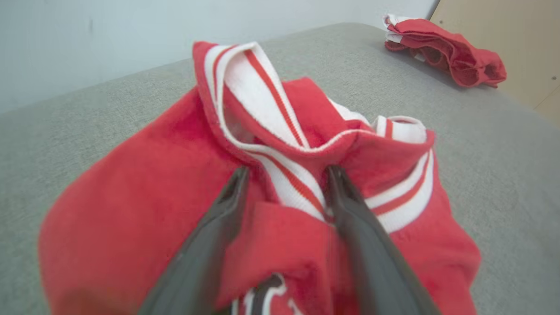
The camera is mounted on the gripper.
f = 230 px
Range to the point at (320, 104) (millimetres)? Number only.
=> 118
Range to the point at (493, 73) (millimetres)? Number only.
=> 307
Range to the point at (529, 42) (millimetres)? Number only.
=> 746
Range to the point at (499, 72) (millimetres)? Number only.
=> 302
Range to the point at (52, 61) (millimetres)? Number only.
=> 291
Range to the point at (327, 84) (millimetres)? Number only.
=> 269
